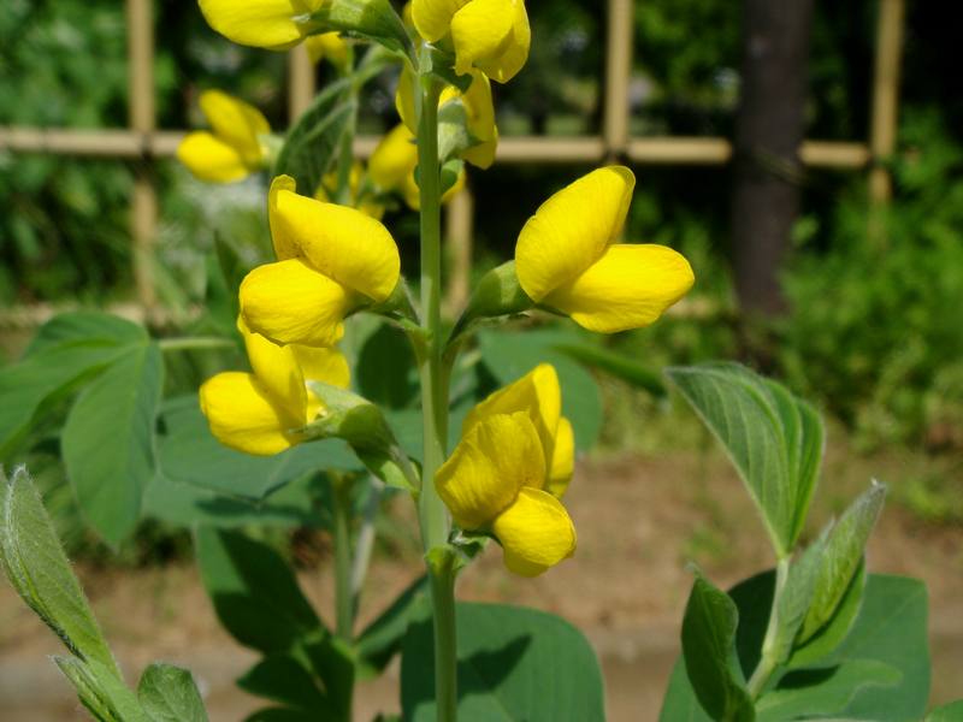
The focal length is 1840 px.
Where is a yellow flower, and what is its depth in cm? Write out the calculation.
Pixel: (517, 472)
Edge pixels: (514, 383), (517, 573)
Span in pixels = √((517 - 514)² + (573 - 383)²) = 190 px
Actual span ≈ 2.5 cm
Distance from the camera = focal length · actual span / span in pixels = 1840 · 2.5 / 190 = 24.2 cm
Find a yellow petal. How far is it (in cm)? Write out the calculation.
Pixel: (625, 288)
Edge pixels: (545, 303), (691, 267)
Span in pixels = √((691 - 545)² + (303 - 267)²) = 150 px
Actual span ≈ 2.0 cm
Distance from the camera = focal length · actual span / span in pixels = 1840 · 2.0 / 150 = 24.5 cm
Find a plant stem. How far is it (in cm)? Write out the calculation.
Pixel: (343, 557)
Edge pixels: (341, 474), (344, 640)
Span in pixels = √((344 - 341)² + (640 - 474)²) = 166 px
Actual span ≈ 3.0 cm
Distance from the camera = focal length · actual span / span in pixels = 1840 · 3.0 / 166 = 33.3 cm
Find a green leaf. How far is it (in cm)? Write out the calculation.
Pixel: (114, 441)
Edge pixels: (100, 532), (134, 349)
Span in pixels = √((134 - 100)² + (532 - 349)²) = 186 px
Actual span ≈ 3.2 cm
Distance from the camera = focal length · actual span / span in pixels = 1840 · 3.2 / 186 = 31.7 cm
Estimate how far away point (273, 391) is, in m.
0.257
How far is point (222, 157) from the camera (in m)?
0.356
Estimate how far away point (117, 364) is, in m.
0.334
